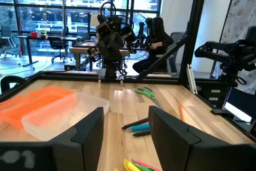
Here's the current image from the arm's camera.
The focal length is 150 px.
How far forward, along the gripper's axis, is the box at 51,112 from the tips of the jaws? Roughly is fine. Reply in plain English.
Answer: I'd say 294 millimetres.
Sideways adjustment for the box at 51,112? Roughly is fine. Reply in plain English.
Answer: About 191 millimetres left, I think.
